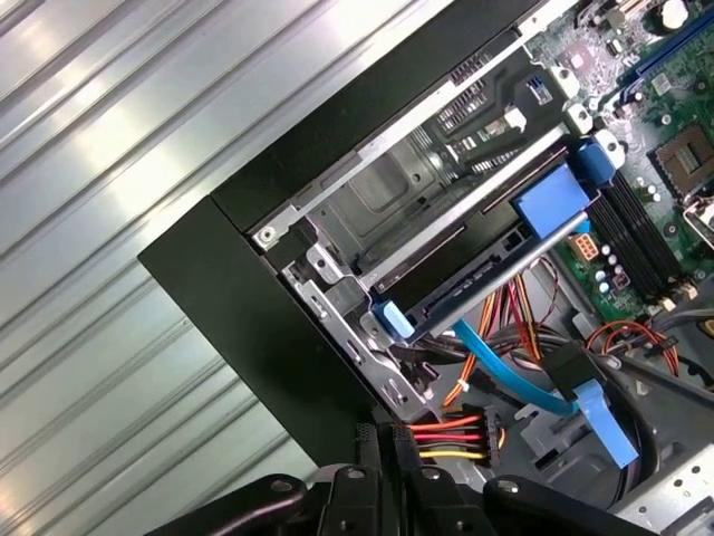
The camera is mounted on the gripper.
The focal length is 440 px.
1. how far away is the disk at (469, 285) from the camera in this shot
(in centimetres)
Maybe 19.4 cm.
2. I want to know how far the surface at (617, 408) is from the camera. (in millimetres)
It's roughly 276 mm from the lens.
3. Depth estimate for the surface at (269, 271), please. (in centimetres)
It's roughly 16.4 cm from the lens.
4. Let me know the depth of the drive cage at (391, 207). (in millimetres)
Depth: 337 mm.
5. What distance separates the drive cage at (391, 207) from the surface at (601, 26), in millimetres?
approx 200 mm
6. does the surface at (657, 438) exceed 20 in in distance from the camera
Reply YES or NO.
NO.
